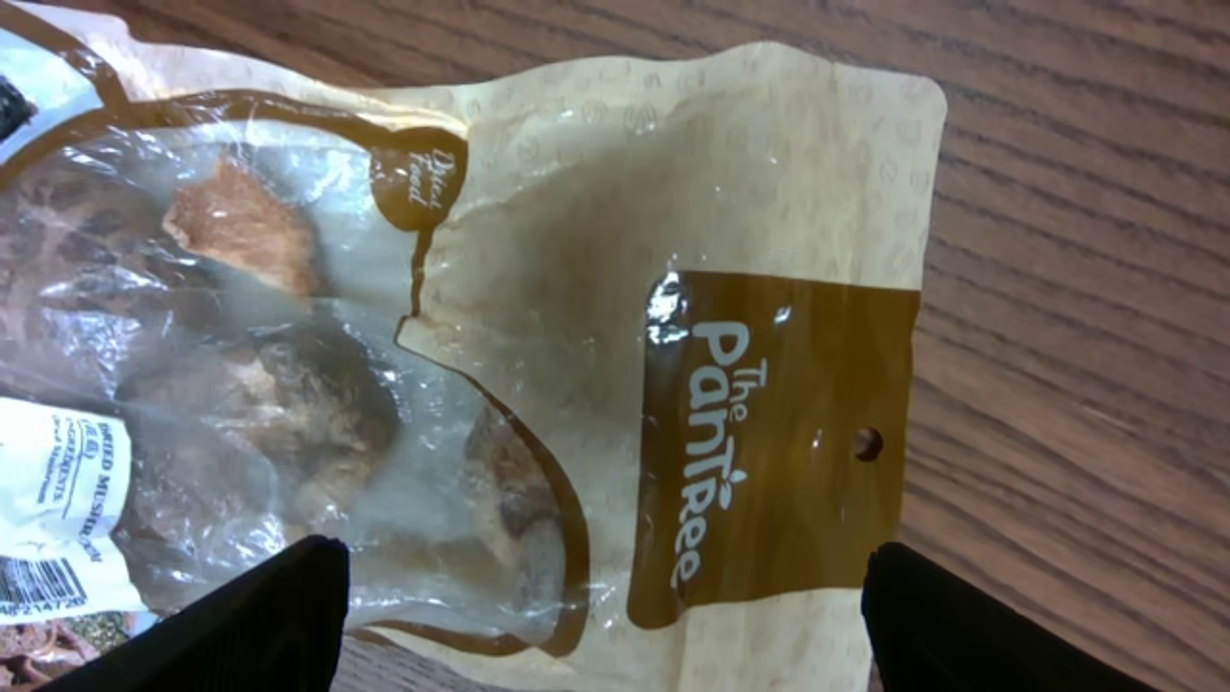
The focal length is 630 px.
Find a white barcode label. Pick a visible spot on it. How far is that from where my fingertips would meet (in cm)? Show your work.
Where the fingertips would meet: at (608, 572), depth ~ 9.5 cm
White barcode label: at (47, 510), depth ~ 12.8 cm
Ahead = object depth - fingertip depth = 12.8 - 9.5 = 3.3 cm
Right of the fingertips ~ -11.6 cm
Down from the fingertips ~ 0.0 cm
Distance = sqrt(ahead**2 + right**2 + down**2) = sqrt(3.3**2 + (-11.6)**2 + 0.0**2) = 12.1 cm
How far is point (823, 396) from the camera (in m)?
0.136
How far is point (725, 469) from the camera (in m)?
0.134
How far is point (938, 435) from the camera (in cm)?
14.0
